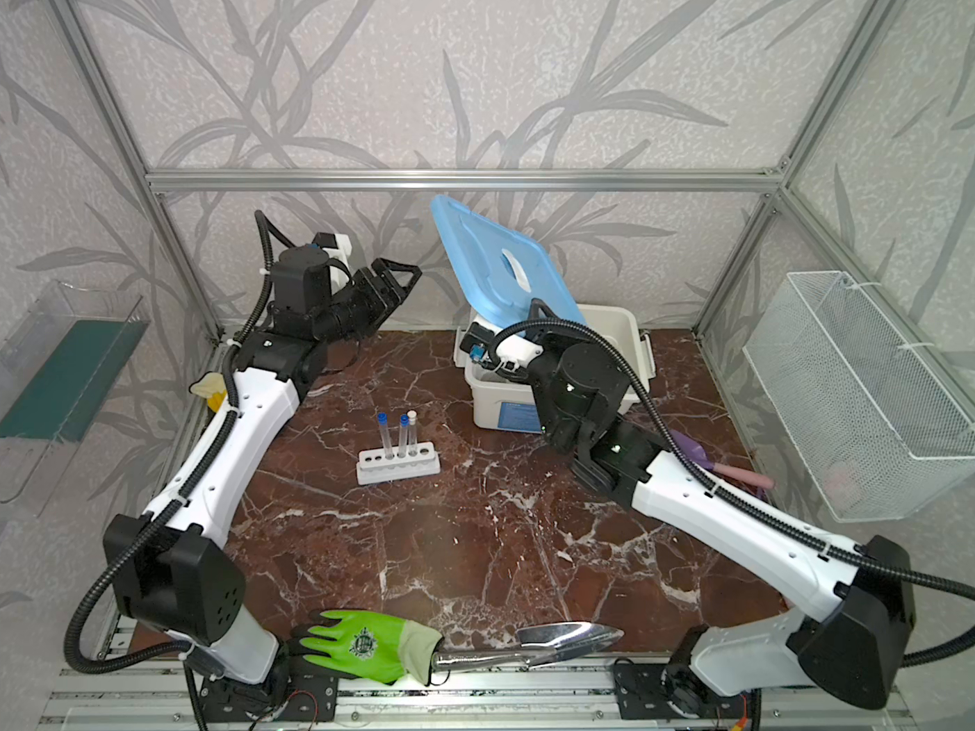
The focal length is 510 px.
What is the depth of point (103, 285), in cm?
88.9
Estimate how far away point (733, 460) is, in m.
1.025
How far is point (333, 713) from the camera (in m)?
0.736
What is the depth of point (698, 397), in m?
1.116
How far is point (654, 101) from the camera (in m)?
0.888
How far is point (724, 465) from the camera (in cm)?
100.7
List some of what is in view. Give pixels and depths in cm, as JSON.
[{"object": "green work glove", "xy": [395, 650], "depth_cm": 78.6}, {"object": "white wire mesh basket", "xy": [869, 442], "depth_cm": 78.6}, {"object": "white test tube rack", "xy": [375, 465], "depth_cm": 96.6}]
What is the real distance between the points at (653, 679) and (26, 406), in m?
0.974
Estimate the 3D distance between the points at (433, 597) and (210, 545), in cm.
51.8
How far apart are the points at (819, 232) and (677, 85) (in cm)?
35.0
